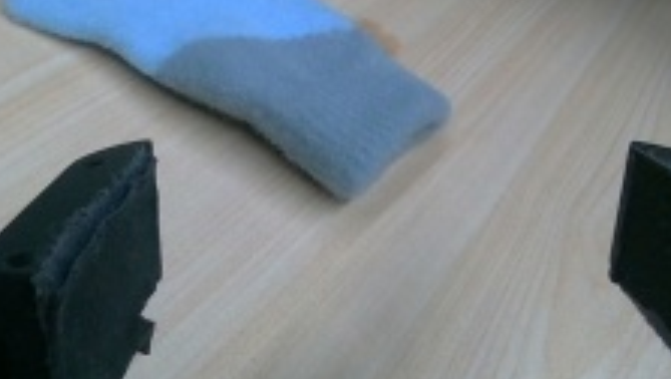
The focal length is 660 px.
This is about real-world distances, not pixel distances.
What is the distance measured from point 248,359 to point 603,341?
0.096m

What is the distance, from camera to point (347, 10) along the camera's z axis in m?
0.239

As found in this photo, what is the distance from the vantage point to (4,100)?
6.72 inches

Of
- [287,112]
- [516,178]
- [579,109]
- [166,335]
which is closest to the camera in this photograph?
[166,335]

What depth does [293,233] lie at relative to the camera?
0.562ft

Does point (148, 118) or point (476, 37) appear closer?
point (148, 118)

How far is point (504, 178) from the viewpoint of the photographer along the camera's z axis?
0.206m

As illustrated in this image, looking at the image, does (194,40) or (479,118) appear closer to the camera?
(194,40)

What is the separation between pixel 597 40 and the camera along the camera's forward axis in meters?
0.276

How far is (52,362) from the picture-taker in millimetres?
65

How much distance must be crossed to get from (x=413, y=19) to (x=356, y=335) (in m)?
0.136

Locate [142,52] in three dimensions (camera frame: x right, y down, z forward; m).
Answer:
(-0.054, -0.039, 0.182)

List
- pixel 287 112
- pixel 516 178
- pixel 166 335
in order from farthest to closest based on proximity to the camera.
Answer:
pixel 516 178 > pixel 287 112 > pixel 166 335

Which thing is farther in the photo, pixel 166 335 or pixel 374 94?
pixel 374 94

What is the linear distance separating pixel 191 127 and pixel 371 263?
6.3 cm

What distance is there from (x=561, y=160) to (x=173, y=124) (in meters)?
0.127

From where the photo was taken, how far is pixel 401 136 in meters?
0.183

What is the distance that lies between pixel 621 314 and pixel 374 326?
74mm

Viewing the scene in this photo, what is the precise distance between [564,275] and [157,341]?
0.113 m

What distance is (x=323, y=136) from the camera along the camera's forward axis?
0.171 meters

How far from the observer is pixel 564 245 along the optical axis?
0.195 metres

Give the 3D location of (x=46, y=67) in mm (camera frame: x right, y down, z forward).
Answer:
(-82, -34, 181)

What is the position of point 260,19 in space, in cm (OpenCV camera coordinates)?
(-2.4, -5.4, 20.3)
